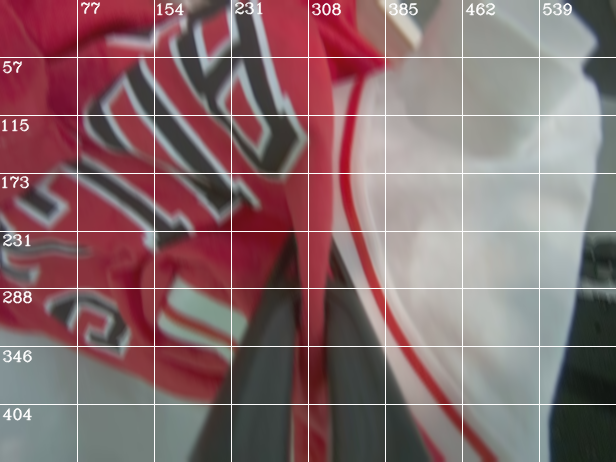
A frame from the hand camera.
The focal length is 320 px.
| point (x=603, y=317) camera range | 0.311 m |
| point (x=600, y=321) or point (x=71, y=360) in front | point (x=71, y=360) |
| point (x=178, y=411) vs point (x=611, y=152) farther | point (x=611, y=152) |
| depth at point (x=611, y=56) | 0.234 m |
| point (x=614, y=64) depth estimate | 0.238 m |
